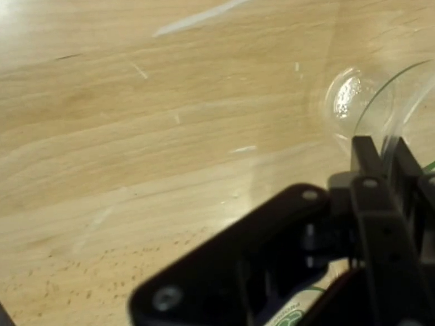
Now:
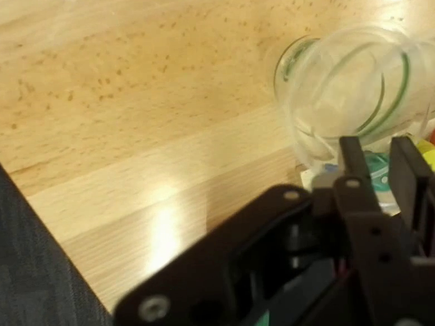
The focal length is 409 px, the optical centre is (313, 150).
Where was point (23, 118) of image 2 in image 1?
[47, 309]
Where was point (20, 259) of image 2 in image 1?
hidden
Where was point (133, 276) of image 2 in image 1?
out of view
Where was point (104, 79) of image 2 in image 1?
[120, 283]
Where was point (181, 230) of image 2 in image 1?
out of view
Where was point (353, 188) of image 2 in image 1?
on the gripper
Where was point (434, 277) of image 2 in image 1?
on the gripper
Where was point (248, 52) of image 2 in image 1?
hidden
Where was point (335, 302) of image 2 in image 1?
on the gripper
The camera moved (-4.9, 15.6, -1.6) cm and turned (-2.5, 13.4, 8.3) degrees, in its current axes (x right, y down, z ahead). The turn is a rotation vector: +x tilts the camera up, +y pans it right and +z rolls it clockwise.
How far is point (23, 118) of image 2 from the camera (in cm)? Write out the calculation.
In image 1: (47, 309)
Lens distortion: small
Corrected for the turn = (47, 309) rotated by (2.5, -13.4, -8.3) degrees = (-76, 369)
Parallax in y = 369 - 118 = 251 px
Pixels from centre = 369 - 150 = 219 px
Depth = (focal length * move down - pixels from centre * move ahead) / parallax = (409 * 15.6 - 219 * (-1.6)) / 251 = (6380.4 - (-350.4)) / 251 = 6730.8 / 251 = 26.8 cm
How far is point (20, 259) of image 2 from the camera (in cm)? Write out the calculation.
In image 1: hidden, so can't triangulate
Depth by eye: about 110.6 cm
